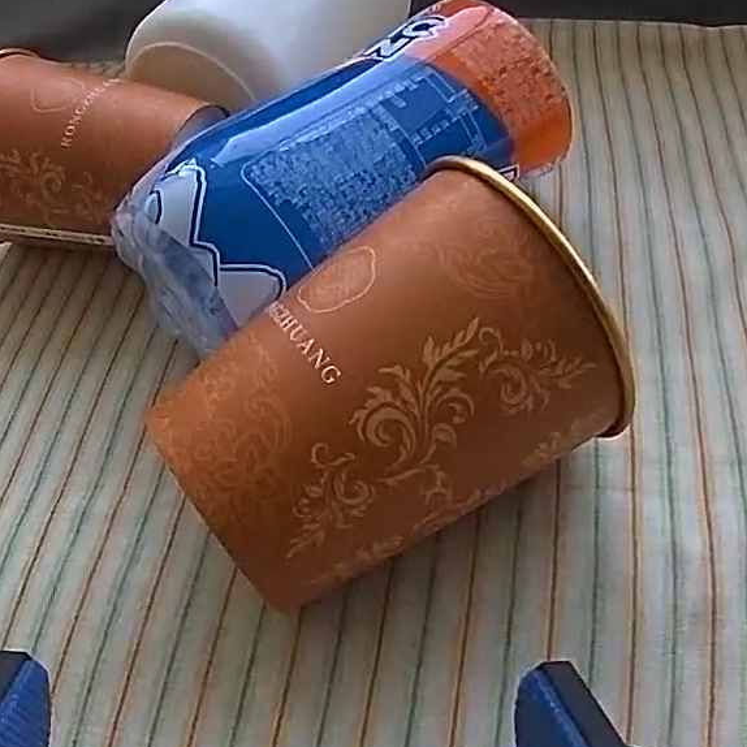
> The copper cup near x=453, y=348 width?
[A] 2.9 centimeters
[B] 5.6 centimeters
B
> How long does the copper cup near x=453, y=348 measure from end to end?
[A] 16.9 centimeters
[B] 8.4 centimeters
B
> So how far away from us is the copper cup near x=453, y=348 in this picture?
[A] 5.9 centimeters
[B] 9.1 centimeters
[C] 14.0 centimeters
C
